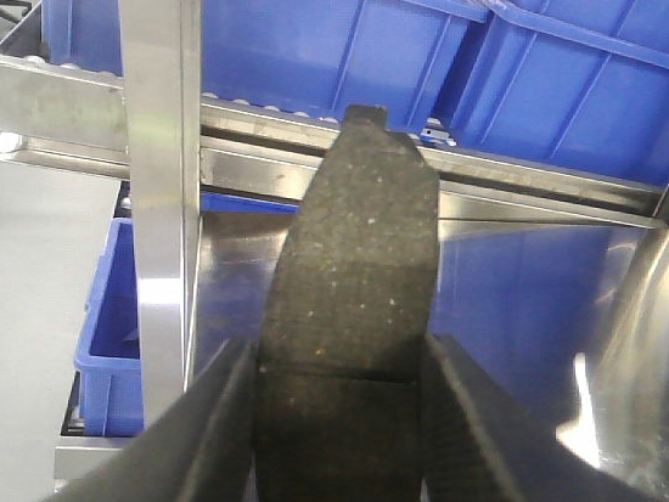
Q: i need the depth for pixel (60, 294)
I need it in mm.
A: About 1630 mm.
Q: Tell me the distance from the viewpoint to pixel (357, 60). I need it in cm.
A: About 68.4 cm.
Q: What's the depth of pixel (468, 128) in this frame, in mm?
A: About 718 mm.
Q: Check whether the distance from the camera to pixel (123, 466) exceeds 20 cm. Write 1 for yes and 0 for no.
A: 0
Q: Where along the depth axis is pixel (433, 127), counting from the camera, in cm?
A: About 76.6 cm.
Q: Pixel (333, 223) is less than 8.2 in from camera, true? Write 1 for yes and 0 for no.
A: 1
